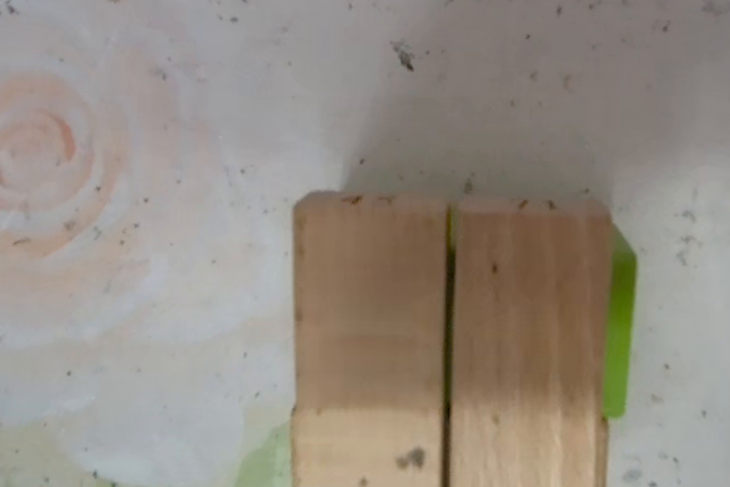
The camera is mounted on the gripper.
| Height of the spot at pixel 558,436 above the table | 1.7 inches. |
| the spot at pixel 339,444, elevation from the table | 1.7 inches. |
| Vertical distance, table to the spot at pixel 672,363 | 0.0 inches. |
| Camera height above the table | 6.2 inches. |
